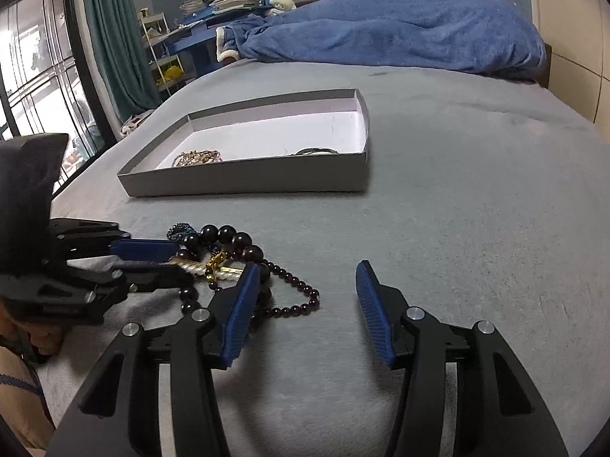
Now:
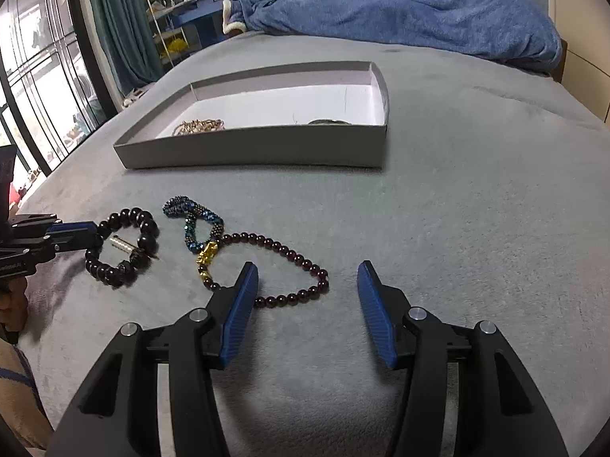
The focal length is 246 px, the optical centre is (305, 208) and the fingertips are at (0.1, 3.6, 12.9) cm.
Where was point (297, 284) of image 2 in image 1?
[289, 299]
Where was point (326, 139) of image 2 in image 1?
[313, 167]
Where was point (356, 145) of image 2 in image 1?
[340, 171]
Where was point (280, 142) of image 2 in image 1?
[271, 172]
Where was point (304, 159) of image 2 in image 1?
[294, 187]
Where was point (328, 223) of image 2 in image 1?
[316, 244]
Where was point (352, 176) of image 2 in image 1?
[337, 200]
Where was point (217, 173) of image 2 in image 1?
[215, 201]
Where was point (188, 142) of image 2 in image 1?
[187, 173]
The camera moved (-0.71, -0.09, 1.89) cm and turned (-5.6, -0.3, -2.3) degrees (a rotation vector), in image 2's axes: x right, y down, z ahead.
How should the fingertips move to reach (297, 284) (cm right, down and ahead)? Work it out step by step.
In image 1: (289, 299)
Lens distortion: too large to triangulate
Depth by eye ≈ 12.5 cm
Right of the camera = (x - centre x) * depth / focal length = (297 - 305) * 12.5 / 246 = -0.4 cm
Down from the camera = (y - centre y) * depth / focal length = (284 - 208) * 12.5 / 246 = 3.9 cm
From the fingertips = (right, down, depth) - fingertips = (-0.4, 3.9, 12.5) - (0.1, 3.6, 12.9) = (-0.5, 0.3, -0.4) cm
Between the fingers? yes
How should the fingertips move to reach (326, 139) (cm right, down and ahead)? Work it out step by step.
In image 1: (313, 167)
Lens distortion: too large to triangulate
Depth by eye ≈ 17.0 cm
Right of the camera = (x - centre x) * depth / focal length = (326 - 305) * 17.0 / 246 = 1.5 cm
Down from the camera = (y - centre y) * depth / focal length = (139 - 208) * 17.0 / 246 = -4.8 cm
From the fingertips = (right, down, depth) - fingertips = (1.5, -4.8, 17.0) - (0.1, 3.6, 12.9) = (1.4, -8.4, 4.1) cm
Between the fingers? no
